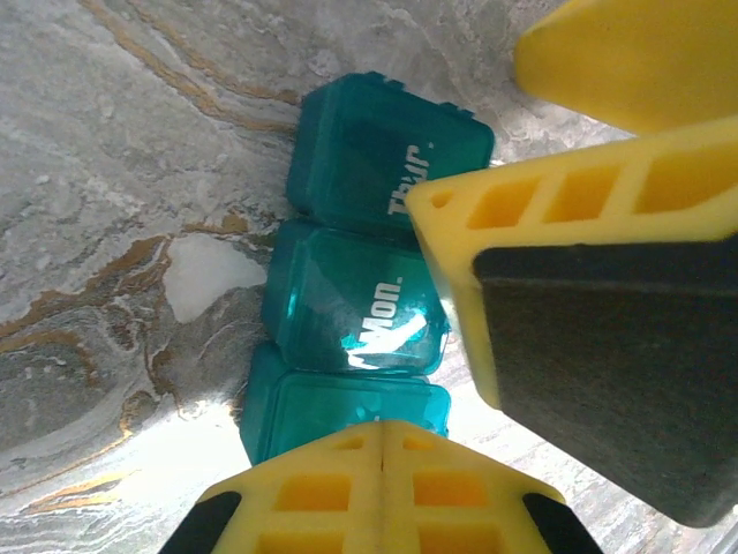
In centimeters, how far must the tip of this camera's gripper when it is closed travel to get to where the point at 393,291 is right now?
3.2

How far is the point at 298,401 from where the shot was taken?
9.2cm

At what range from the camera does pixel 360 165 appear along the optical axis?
0.087 m

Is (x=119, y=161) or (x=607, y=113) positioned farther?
(x=607, y=113)

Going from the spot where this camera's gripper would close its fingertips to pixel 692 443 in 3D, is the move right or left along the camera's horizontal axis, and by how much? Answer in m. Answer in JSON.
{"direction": "right", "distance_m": 0.036}

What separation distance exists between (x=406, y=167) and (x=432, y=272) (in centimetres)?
2.7

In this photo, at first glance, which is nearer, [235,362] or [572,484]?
[235,362]

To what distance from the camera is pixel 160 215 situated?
0.303 feet

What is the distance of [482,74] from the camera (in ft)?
0.399

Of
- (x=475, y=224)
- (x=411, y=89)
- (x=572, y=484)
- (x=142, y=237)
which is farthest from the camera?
(x=572, y=484)

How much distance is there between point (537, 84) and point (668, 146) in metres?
0.080

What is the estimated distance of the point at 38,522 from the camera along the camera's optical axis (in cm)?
9.4

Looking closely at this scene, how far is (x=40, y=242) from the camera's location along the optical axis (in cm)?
8.4

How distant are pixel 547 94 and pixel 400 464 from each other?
0.103m

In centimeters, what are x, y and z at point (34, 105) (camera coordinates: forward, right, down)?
(7.9, -6.0, -3.0)

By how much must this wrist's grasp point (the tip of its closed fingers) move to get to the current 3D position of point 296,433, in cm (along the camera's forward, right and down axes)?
(0.1, -1.7, -0.3)

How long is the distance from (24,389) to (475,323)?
0.088m

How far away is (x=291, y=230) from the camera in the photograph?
9.4 cm

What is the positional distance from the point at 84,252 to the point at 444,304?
70 millimetres

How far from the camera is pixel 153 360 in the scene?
98 mm

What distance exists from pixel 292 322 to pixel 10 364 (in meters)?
0.054

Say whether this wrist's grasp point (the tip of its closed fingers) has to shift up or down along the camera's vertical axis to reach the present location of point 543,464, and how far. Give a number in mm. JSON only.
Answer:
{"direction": "down", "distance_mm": 36}

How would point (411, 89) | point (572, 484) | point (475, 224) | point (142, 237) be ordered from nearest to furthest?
point (475, 224), point (142, 237), point (411, 89), point (572, 484)

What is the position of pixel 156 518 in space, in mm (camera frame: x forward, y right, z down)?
(106, -51, 57)

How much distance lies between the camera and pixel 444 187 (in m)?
0.078

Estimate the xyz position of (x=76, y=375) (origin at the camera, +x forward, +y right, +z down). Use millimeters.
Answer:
(91, -61, 20)

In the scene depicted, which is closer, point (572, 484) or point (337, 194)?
point (337, 194)
